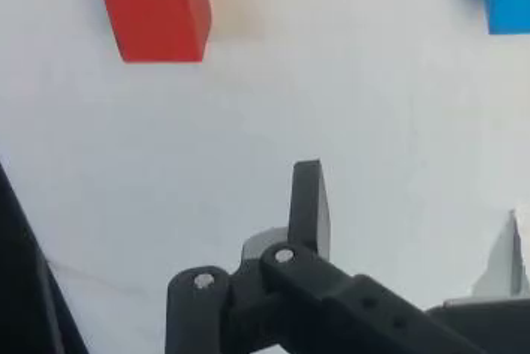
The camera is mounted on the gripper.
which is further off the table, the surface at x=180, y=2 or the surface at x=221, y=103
the surface at x=180, y=2
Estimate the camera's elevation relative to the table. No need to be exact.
around 52 cm
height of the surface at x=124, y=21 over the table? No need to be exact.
around 5 cm
